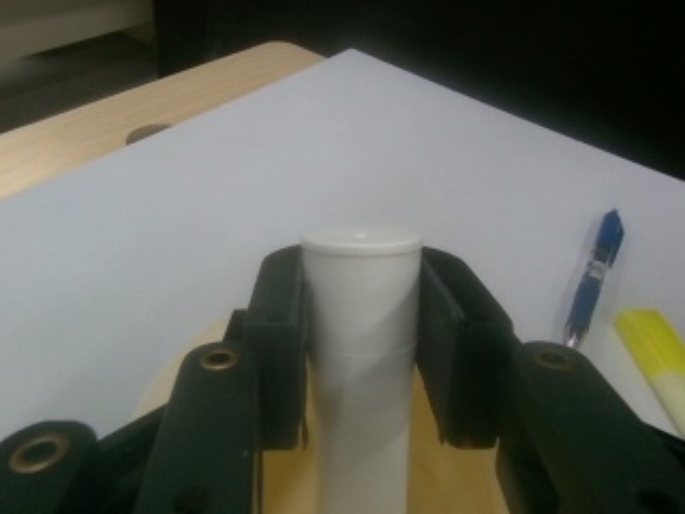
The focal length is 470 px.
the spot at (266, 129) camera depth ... 0.366 m
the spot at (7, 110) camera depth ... 1.460 m
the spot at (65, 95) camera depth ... 1.577 m
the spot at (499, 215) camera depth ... 0.333 m
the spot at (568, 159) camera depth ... 0.407 m
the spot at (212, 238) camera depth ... 0.271 m
